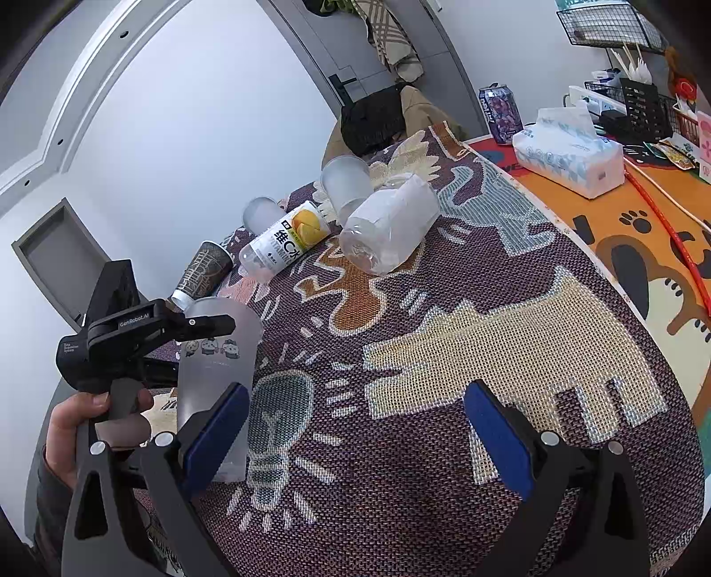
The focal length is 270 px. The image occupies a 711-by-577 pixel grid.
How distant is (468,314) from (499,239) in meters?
0.091

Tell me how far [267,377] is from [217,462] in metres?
0.173

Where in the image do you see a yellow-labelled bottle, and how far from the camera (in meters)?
(285, 240), 0.356 meters

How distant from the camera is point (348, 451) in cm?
15.9

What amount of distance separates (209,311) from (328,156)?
1.006 meters

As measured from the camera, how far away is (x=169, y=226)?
1860mm

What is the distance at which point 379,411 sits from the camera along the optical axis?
0.558 ft

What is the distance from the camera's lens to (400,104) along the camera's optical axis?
28.93 inches

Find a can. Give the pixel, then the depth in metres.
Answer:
(500, 113), 0.327 metres

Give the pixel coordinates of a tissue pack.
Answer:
[569, 156]

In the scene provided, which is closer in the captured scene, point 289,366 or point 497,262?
point 497,262

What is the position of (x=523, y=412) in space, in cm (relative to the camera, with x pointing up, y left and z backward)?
(-5.9, -9.3, -12.1)

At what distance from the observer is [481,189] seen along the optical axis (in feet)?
0.971

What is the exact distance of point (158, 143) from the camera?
1.374 meters

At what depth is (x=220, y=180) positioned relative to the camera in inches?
65.23

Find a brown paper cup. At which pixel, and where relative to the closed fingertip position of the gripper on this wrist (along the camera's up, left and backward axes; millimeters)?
(202, 273), offset (96, 293, -335)

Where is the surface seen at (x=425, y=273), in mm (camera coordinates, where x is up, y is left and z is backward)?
(28, -63, -241)

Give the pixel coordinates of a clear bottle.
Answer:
[391, 227]

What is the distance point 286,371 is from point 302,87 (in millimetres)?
1752

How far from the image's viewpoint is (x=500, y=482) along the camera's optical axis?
0.339 feet

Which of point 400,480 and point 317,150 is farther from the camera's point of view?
point 317,150

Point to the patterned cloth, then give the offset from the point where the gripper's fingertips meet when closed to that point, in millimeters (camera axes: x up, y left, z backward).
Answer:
[445,346], offset (8, -60, -48)
